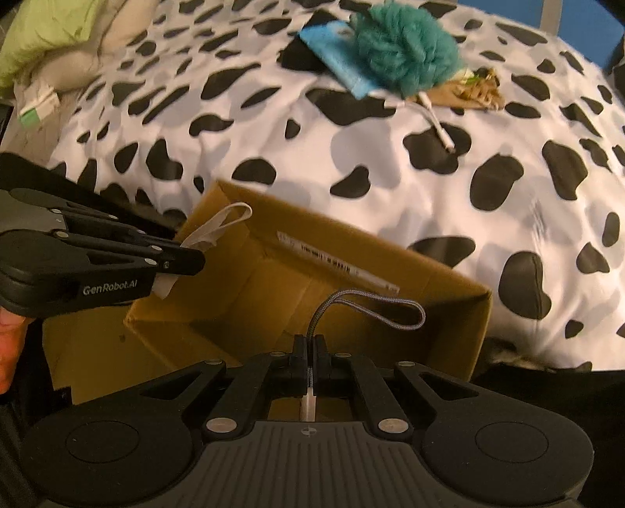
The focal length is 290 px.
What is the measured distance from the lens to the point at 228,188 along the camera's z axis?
0.26 metres

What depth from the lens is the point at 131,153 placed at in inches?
14.23

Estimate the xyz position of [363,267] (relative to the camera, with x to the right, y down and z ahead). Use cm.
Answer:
(4.7, -0.4, 25.1)

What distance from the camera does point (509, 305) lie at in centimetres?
23.0

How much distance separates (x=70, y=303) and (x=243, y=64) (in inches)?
16.58

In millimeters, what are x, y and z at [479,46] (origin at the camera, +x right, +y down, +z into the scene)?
(295, -391, 328)

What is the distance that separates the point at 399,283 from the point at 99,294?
215 mm

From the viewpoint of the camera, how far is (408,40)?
217mm

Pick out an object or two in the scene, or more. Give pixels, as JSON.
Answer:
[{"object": "white band", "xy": [220, 229]}, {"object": "grey braided cord", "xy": [377, 303]}, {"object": "green pillow", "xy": [42, 35]}]

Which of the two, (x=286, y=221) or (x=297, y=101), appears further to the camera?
(x=297, y=101)

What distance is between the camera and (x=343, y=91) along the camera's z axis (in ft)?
0.99

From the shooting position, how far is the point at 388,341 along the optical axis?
0.33 meters

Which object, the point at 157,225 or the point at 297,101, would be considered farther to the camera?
the point at 157,225

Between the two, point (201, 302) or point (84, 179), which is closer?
point (201, 302)

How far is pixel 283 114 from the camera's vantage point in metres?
0.30

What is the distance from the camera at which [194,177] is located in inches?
13.07

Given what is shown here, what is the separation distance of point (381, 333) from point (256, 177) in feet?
0.74

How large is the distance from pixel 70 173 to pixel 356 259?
57.4 centimetres
